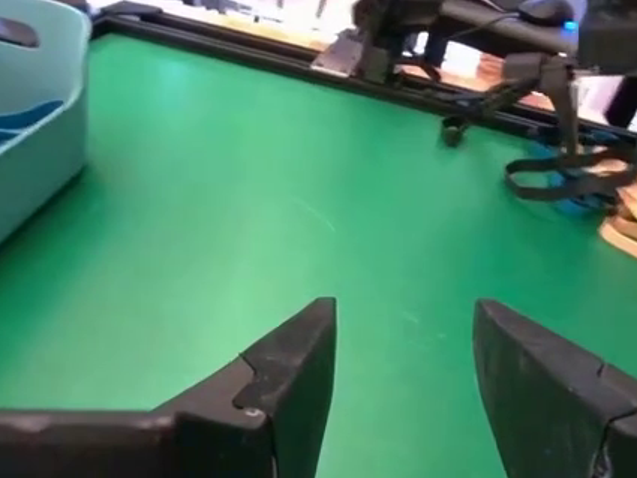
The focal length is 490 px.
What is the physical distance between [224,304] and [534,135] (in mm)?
443

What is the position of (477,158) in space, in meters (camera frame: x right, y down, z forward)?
(0.182, -0.092, 0.542)

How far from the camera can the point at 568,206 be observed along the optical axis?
47.1 cm

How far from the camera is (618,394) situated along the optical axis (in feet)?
0.199

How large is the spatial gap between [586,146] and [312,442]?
1.762ft

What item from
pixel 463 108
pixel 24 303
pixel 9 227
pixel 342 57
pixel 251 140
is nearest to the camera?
pixel 24 303

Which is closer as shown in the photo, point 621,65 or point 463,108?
point 621,65

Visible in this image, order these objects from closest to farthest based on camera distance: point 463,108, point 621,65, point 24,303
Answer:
point 24,303, point 621,65, point 463,108

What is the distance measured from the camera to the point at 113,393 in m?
0.277

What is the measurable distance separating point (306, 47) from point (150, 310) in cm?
48.2

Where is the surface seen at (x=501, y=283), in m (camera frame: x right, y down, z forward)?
(0.150, 0.037, 0.388)

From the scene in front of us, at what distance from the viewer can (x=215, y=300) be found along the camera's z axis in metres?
0.337

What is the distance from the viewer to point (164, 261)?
35.8cm

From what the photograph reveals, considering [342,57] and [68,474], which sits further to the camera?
[342,57]

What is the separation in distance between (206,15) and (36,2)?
0.365 m

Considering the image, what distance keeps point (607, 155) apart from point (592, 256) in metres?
0.131

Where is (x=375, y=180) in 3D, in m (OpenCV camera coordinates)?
(0.057, -0.058, 0.477)

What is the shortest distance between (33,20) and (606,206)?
0.529 metres

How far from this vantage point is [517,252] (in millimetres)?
421

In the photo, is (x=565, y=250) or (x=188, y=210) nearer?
(x=188, y=210)

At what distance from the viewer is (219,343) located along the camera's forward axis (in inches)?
12.25

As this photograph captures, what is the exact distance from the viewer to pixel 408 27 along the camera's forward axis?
594 mm

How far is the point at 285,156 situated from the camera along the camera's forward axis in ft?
1.591
